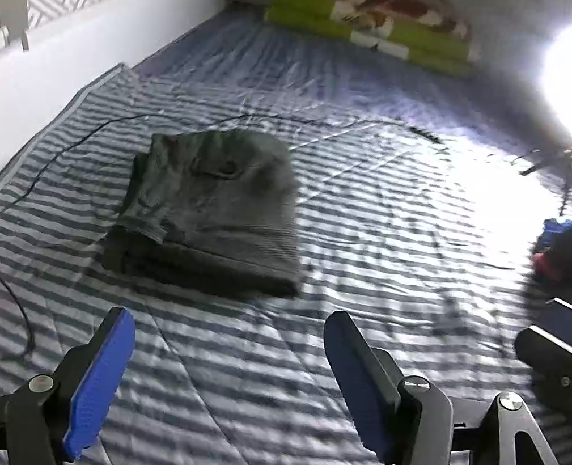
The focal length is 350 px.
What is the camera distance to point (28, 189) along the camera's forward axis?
0.44 metres

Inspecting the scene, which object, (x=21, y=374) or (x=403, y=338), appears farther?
(x=403, y=338)

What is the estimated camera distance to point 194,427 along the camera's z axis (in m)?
0.29

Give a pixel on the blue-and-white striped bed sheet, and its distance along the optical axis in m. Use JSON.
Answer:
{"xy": [369, 231], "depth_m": 0.515}

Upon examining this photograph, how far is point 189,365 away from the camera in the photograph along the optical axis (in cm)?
33.6

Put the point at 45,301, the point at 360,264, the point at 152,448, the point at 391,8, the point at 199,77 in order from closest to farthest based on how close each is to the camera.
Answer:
the point at 152,448
the point at 45,301
the point at 360,264
the point at 199,77
the point at 391,8

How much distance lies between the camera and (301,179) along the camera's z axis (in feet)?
1.85

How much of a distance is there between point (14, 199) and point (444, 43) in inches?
57.48

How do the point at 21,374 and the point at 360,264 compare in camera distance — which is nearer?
the point at 21,374

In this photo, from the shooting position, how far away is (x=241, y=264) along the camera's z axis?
39.0 centimetres

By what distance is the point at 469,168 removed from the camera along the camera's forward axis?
0.70 meters

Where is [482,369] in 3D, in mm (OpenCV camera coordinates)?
(268, 180, 385)

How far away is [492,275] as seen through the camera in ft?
1.63

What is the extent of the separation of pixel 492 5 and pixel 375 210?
1646 millimetres

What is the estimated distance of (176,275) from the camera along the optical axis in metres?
0.40

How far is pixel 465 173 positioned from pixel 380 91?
377 mm

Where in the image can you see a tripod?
(568, 167)

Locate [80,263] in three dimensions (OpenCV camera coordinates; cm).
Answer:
(-25.6, 4.2, 38.1)

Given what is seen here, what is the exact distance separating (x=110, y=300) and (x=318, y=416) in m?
0.27
